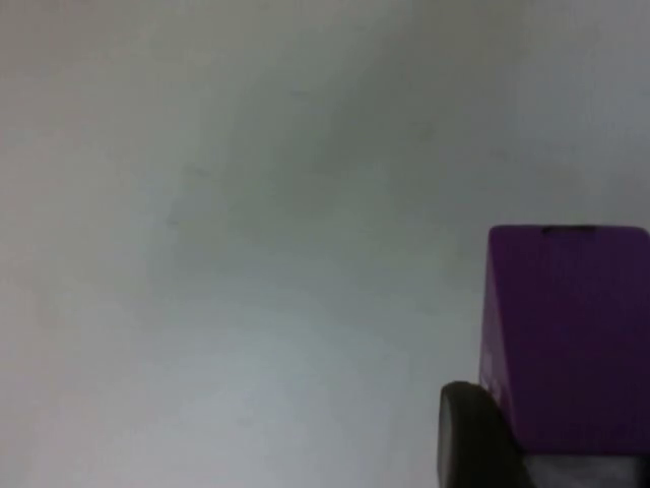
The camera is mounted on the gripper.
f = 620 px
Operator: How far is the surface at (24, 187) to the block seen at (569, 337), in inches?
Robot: 6 inches
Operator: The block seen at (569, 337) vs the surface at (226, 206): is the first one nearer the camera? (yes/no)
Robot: yes
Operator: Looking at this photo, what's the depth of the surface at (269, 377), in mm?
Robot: 186 millimeters
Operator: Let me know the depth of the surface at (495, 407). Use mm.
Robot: 103 millimeters
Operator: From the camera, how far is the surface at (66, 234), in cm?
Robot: 18 centimeters
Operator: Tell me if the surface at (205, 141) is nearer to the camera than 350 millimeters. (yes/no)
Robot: yes
